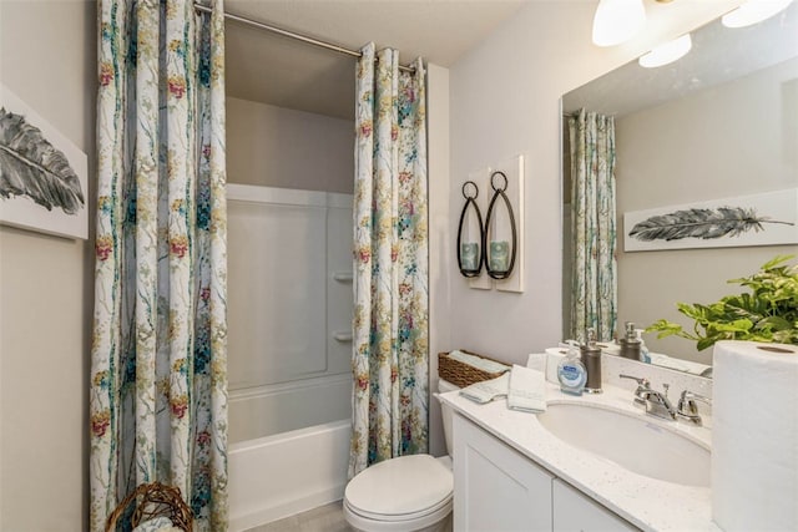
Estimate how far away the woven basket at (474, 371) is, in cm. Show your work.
Endpoints: (438, 354), (503, 373)
Actual span: about 33.7 cm
Span in the image = sqrt((503 - 438)^2 + (373 - 354)^2) = 68 px
Focal length: about 360 px
Distance = focal length * actual span / span in the image = 360 * 33.7 / 68 = 178.4 cm
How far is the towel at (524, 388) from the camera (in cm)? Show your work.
Endpoints: (527, 367), (527, 412)
Actual span: about 14.2 cm
Span in the image = 412 - 367 = 45 px
Distance = focal length * actual span / span in the image = 360 * 14.2 / 45 = 113.6 cm
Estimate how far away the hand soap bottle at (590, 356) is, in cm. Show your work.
Endpoints: (590, 327), (591, 392)
Actual span: about 21.6 cm
Span in the image = sqrt((591 - 590)^2 + (392 - 327)^2) = 65 px
Distance = focal length * actual span / span in the image = 360 * 21.6 / 65 = 119.6 cm
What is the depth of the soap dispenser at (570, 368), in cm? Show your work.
Endpoints: (571, 340), (578, 395)
Actual span: about 18.2 cm
Span in the image = sqrt((578 - 571)^2 + (395 - 340)^2) = 55 px
Distance = focal length * actual span / span in the image = 360 * 18.2 / 55 = 119.1 cm
